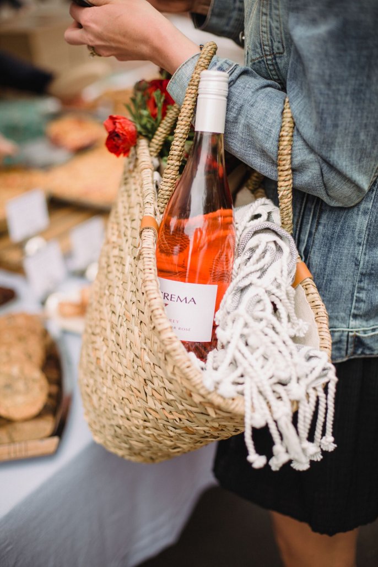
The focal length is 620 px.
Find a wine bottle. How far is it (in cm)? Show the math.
Location: (199, 227)
Edge pixels: (188, 350), (212, 71)
Apparent size = sqrt((212 - 188)^2 + (350 - 71)^2) = 280 px
Physical size: about 29.1 cm
Distance from the camera = focal length * physical size / apparent size = 620 * 29.1 / 280 = 64.4 cm
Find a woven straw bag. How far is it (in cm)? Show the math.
Location: (139, 325)
Edge pixels: (139, 458), (210, 42)
Apparent size = sqrt((210 - 139)^2 + (458 - 42)^2) = 422 px
Physical size: about 44.2 cm
Distance from the camera = focal length * physical size / apparent size = 620 * 44.2 / 422 = 64.9 cm
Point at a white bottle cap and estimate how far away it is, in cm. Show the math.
Location: (211, 101)
Edge pixels: (209, 131), (215, 71)
Apparent size = sqrt((215 - 209)^2 + (131 - 71)^2) = 60 px
Physical size: about 5.8 cm
Distance from the camera = focal length * physical size / apparent size = 620 * 5.8 / 60 = 59.9 cm
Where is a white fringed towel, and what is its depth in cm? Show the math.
Location: (271, 345)
Edge pixels: (249, 205), (292, 466)
Apparent size = sqrt((292 - 249)^2 + (466 - 205)^2) = 265 px
Physical size: about 24.5 cm
Distance from the camera = focal length * physical size / apparent size = 620 * 24.5 / 265 = 57.3 cm
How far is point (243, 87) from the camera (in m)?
0.628
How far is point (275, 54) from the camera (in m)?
0.650
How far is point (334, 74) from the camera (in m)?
0.567
